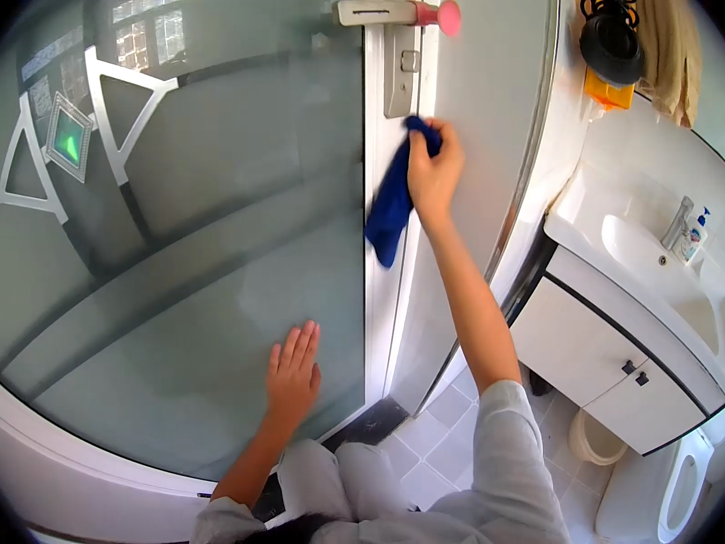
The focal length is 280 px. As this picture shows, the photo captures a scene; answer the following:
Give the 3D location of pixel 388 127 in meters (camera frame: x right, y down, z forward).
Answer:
(0.028, -0.154, 0.267)

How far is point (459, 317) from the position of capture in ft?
0.998

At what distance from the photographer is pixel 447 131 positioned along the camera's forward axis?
267 mm

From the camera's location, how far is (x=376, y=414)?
86.9 centimetres

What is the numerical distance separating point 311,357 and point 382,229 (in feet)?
0.696

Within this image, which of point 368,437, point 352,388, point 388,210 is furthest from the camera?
point 368,437

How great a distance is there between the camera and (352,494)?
0.508m

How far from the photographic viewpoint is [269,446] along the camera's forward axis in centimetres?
32.9

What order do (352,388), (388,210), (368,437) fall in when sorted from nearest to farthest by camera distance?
(388,210), (352,388), (368,437)

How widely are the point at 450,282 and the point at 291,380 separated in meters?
0.254

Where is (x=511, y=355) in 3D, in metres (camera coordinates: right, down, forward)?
(0.173, 0.098, 0.282)

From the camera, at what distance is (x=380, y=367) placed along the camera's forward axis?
0.690 meters

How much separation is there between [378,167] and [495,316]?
0.212 meters

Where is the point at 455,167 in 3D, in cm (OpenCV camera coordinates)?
(9.9, -10.9, 26.8)

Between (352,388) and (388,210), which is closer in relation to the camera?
(388,210)

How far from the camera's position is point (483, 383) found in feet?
0.953

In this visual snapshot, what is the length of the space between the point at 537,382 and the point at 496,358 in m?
0.859

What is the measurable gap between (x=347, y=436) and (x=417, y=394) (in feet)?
0.915

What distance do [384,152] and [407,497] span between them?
746 mm

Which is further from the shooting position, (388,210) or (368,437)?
(368,437)

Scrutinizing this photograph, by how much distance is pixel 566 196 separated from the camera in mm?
486

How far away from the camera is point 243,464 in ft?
1.002
